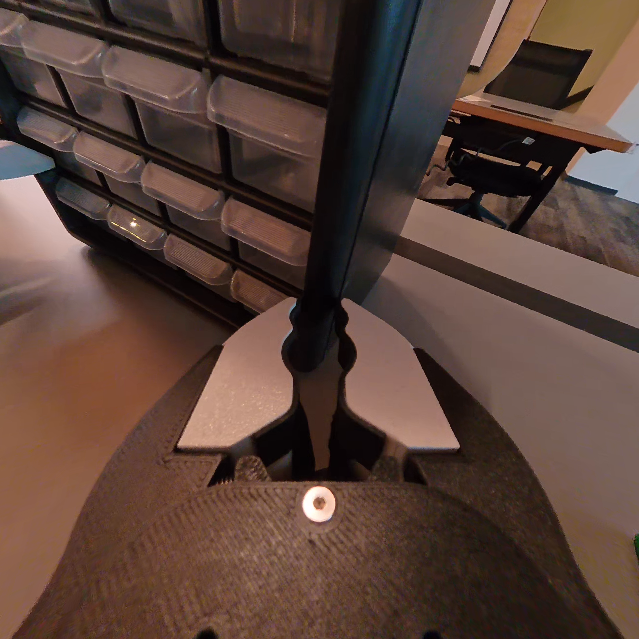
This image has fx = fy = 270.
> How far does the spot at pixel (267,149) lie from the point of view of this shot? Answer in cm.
It's about 11.3 cm away.
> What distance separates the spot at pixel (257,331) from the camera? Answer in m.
I'd estimate 0.102 m.
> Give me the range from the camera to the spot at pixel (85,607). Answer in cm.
Somewhere near 3.8 cm.
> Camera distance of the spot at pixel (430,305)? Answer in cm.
27.2 cm.
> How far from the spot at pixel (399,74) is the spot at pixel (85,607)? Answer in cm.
Close to 13.5 cm.
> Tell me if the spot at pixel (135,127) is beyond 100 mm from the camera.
Yes.
